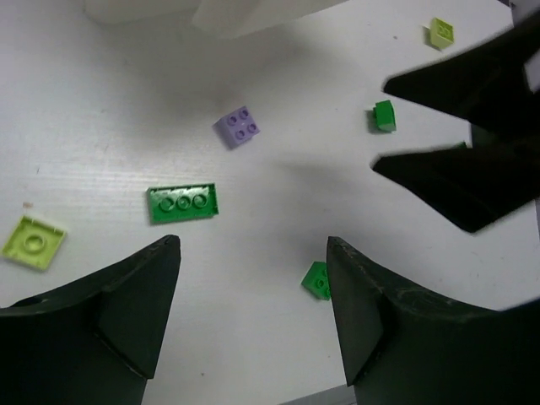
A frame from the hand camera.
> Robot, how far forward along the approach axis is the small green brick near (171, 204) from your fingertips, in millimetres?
115 millimetres
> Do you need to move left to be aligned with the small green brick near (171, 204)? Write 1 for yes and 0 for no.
1
